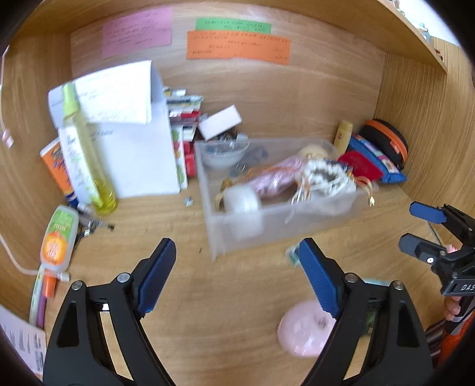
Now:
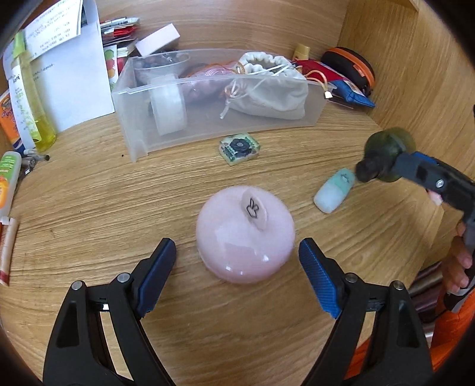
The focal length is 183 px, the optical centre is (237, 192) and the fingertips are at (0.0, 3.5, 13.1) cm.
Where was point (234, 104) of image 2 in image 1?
[297, 209]
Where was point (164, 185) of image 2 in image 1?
[243, 285]
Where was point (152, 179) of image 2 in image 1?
[231, 278]
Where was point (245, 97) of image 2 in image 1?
[307, 204]
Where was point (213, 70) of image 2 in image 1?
[279, 173]
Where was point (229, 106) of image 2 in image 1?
[294, 212]
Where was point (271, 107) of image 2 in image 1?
[326, 212]
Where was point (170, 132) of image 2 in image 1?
[246, 238]
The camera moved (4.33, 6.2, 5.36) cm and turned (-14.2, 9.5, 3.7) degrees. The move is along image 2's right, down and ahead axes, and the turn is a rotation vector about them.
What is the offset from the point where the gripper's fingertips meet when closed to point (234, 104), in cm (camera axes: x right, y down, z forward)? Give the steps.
In image 1: (297, 209)
Lens distortion: too large to triangulate
Depth ≈ 16.5 cm
Right of the camera ≈ -0.4 cm
Down from the camera ≈ -8.7 cm
From the fingertips = (right, down, depth) − fingertips = (-0.4, -8.7, 16.5) − (0.0, 3.5, 13.1) = (-0.4, -12.2, 3.4) cm
Would the fingertips close on that exact spot? no
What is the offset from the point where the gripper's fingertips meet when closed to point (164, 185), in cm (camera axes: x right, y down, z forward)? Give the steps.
In image 1: (243, 285)
Lens distortion: too large to triangulate
Depth ≈ 15.1 cm
Right of the camera ≈ -6.4 cm
Down from the camera ≈ -0.6 cm
From the fingertips = (right, down, depth) − fingertips = (-6.4, -0.6, 15.1) − (0.0, 3.5, 13.1) = (-6.4, -4.1, 2.0) cm
Would the fingertips close on that exact spot? no
